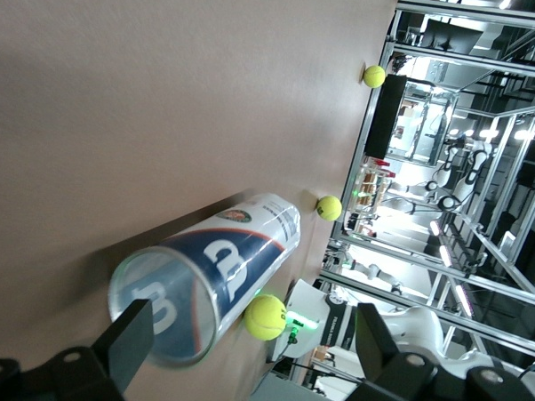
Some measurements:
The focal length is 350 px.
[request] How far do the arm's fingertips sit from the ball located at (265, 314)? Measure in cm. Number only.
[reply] 37.3
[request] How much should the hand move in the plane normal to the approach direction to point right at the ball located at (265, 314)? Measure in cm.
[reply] left by 0.7 and down by 15.3
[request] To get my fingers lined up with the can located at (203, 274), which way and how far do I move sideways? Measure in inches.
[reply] left by 1.2
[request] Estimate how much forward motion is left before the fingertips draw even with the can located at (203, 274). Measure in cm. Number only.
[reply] 3.6
